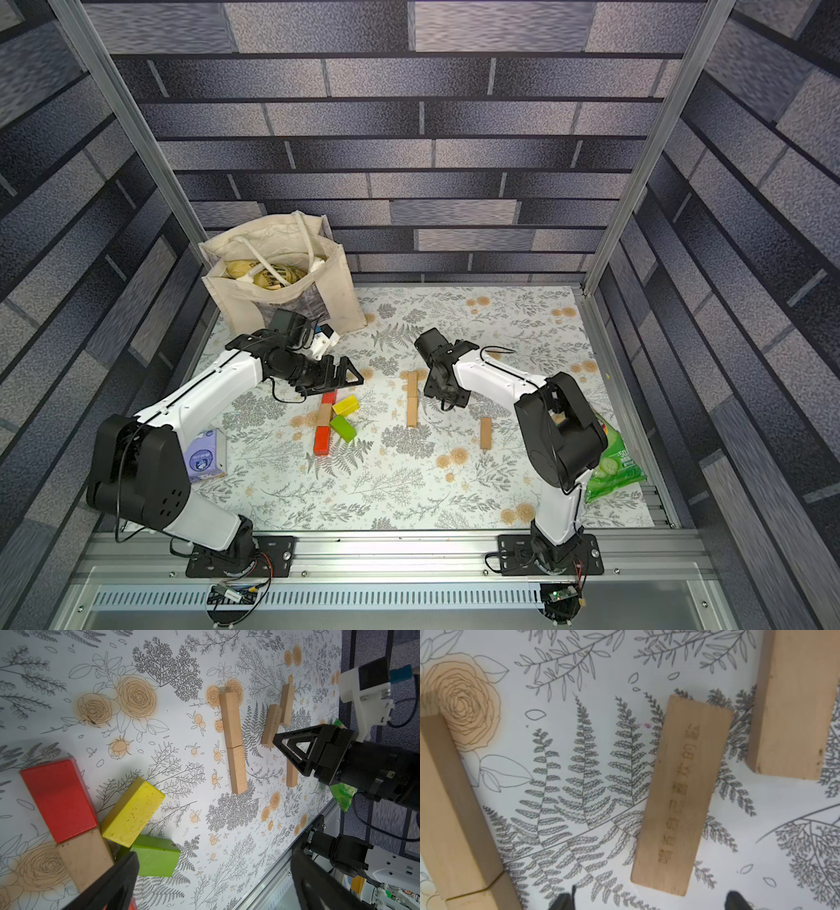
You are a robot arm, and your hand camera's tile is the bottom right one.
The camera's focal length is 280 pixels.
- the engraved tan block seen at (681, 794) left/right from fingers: Right by 1.4 centimeters.
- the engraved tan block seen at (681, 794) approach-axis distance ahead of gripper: 3.1 centimeters.
